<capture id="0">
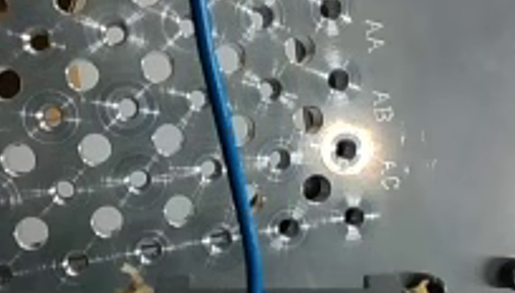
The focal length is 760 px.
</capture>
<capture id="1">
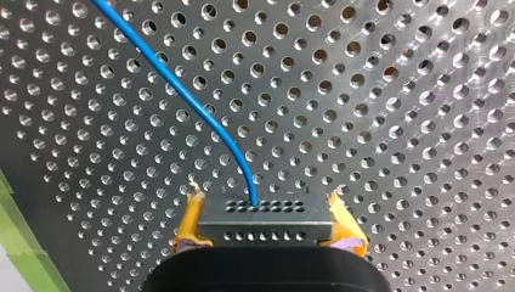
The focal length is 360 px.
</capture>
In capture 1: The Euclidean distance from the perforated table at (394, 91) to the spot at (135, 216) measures 0.223m.
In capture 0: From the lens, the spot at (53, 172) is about 0.206m away.
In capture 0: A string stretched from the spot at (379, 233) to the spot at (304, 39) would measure 0.061m.
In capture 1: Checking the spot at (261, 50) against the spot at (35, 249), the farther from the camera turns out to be the spot at (35, 249).
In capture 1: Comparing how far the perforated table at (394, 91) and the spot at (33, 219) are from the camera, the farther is the spot at (33, 219).
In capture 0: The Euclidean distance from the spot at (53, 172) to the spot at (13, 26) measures 0.039m.
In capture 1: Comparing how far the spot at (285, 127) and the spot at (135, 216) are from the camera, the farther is the spot at (135, 216).
